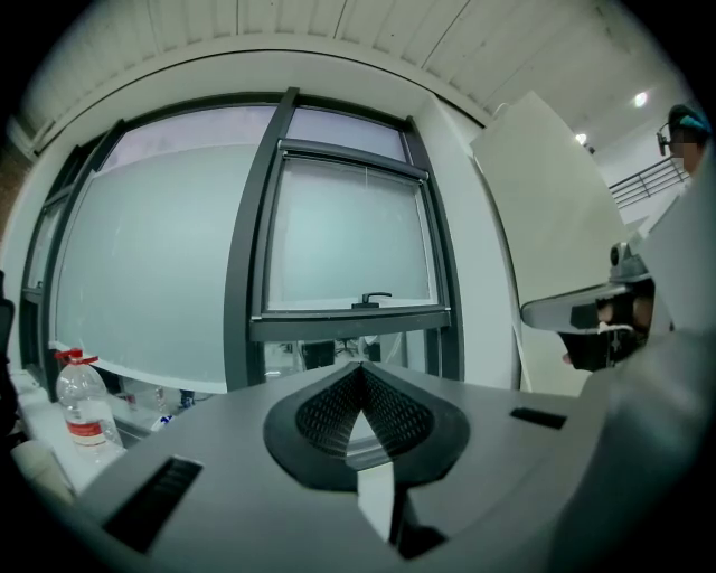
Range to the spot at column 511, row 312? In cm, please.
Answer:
50.8 centimetres.
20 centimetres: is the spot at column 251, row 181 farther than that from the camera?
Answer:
Yes.
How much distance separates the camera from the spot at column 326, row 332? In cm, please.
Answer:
57.5 centimetres.
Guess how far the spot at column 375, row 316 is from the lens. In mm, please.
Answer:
648 millimetres.
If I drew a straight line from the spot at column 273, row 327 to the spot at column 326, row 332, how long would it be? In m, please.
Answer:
0.181 metres.
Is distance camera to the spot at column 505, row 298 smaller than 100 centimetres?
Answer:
Yes.
